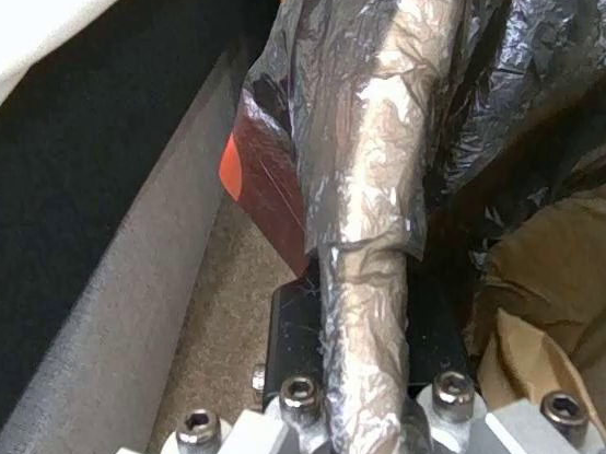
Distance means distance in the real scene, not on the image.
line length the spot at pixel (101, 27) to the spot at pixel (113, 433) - 23.7 centimeters.
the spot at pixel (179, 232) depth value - 49.3 centimeters.
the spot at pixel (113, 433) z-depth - 41.9 centimeters.
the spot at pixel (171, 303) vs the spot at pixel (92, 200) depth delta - 14.3 centimeters.
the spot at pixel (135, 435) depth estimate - 45.7 centimeters.
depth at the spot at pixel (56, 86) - 29.1 centimeters.
